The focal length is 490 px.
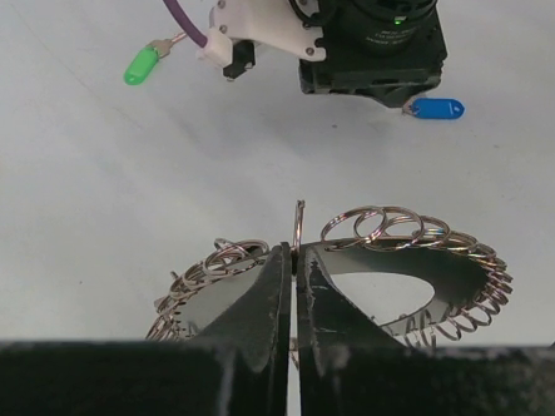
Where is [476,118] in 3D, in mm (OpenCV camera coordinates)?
(183, -82, 438)

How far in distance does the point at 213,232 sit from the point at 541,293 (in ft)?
0.85

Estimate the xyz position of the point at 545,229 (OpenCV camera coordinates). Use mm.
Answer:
(218, 18, 387)

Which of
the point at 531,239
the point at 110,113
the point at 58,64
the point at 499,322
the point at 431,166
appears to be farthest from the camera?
the point at 58,64

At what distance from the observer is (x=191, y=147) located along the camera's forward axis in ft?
1.44

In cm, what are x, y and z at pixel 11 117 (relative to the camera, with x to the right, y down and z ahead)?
(-24.8, -8.5, 46.5)

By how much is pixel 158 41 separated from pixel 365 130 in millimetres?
232

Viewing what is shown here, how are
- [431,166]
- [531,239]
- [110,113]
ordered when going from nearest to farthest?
[531,239], [431,166], [110,113]

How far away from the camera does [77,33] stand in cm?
51.2

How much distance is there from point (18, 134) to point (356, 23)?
330 mm

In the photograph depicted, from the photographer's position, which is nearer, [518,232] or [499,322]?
[499,322]

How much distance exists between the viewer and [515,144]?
424mm

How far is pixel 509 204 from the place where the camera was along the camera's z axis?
398 mm

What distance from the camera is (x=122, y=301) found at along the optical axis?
0.38 m

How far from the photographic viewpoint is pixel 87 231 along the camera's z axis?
407mm

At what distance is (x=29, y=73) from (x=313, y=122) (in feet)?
0.94

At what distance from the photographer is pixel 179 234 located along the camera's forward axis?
40.1 cm

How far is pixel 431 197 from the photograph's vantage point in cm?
40.4

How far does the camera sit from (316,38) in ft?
1.02

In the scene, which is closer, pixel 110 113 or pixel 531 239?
pixel 531 239

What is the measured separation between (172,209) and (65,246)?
89mm

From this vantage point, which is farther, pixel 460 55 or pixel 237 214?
pixel 460 55
